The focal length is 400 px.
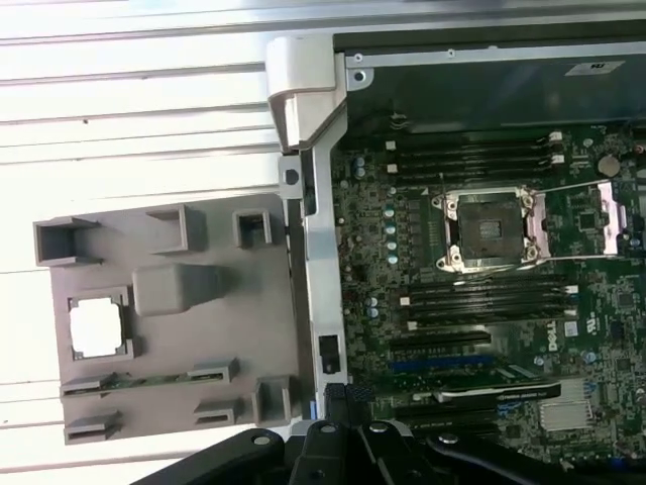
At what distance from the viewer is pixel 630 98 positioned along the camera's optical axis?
312mm

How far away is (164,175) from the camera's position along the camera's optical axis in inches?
14.79

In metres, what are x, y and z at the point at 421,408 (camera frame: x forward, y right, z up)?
(0.353, 0.089, -0.142)

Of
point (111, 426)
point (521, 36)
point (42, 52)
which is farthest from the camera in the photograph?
point (42, 52)

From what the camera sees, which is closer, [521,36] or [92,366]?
[521,36]

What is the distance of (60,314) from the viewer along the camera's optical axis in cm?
36.1

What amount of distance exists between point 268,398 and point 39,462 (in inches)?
8.83

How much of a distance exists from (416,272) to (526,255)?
0.329 ft

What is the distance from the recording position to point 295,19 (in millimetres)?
385

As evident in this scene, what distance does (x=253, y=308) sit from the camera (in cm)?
36.7

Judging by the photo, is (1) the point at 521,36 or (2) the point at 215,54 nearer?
(1) the point at 521,36

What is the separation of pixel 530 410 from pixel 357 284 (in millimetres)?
194

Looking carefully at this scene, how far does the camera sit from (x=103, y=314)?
0.349 m

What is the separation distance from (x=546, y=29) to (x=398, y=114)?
120 mm

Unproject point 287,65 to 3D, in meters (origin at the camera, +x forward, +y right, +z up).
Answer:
(0.212, -0.018, 0.097)

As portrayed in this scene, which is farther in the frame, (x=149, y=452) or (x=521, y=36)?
(x=149, y=452)

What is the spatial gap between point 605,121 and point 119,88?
18.04 inches

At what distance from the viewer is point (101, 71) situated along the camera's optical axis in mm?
378

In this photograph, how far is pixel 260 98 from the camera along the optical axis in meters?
0.381

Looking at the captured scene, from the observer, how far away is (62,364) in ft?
1.179

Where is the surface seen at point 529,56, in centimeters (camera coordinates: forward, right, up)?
(21.6, 11.3, 10.5)

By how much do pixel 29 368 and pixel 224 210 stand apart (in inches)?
9.14

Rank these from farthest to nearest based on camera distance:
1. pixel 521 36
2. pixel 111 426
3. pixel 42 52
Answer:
pixel 42 52 > pixel 111 426 > pixel 521 36
